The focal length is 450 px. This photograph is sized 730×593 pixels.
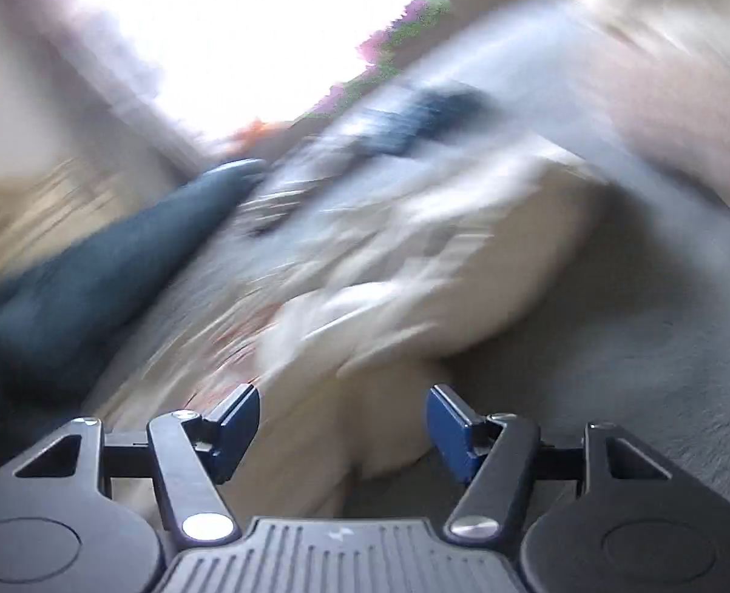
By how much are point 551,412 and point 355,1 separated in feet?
9.691

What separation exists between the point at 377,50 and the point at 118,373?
2.215 metres

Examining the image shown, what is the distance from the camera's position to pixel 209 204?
56.20 inches

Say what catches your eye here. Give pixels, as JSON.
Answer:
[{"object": "window", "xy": [236, 5]}]

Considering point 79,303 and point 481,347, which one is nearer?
point 481,347

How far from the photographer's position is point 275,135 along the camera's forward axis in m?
2.247

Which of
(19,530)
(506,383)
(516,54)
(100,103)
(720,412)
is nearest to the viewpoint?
(19,530)

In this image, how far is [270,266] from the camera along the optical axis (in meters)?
0.692

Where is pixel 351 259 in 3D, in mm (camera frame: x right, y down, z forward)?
(-14, -40, 483)

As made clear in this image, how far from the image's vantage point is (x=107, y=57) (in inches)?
76.23

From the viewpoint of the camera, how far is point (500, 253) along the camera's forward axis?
0.799ft

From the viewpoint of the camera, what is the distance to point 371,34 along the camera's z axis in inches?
90.79

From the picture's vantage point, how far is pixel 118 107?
204.7cm

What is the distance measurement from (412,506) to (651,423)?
0.112 metres

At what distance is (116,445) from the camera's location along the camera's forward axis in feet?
0.257

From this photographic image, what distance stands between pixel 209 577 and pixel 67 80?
2834mm

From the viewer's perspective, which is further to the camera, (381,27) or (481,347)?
(381,27)

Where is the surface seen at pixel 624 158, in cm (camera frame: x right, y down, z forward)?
(19.8, -10.4, 29.2)
